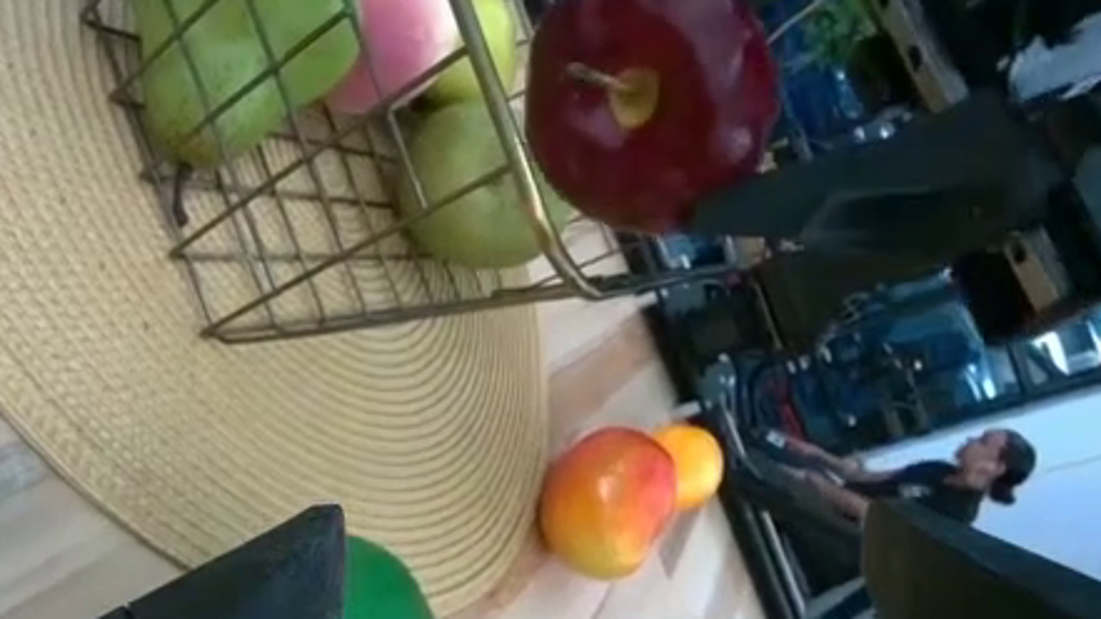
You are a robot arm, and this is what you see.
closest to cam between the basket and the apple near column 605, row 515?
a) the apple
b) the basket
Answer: b)
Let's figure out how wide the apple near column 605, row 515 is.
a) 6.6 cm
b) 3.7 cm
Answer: a)
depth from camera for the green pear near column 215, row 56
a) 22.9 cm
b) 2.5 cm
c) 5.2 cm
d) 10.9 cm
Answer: a)
